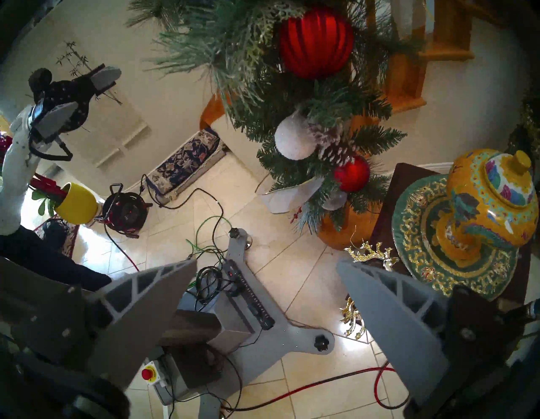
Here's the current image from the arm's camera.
the surface at (186, 216) observed depth (m) = 1.474
measured depth of the surface at (217, 30) (m) = 0.163
farther from camera (the ornament @ (367, 252) vs the surface at (173, 271)) = ornament @ (367, 252)
viewer distance to the surface at (321, 291) (m) = 0.964
far object the surface at (97, 252) vs the surface at (274, 261) = surface at (97, 252)
the surface at (307, 397) range from camera (m) = 0.756
distance between the surface at (274, 261) and the ornament @ (367, 252) (m) = 0.806
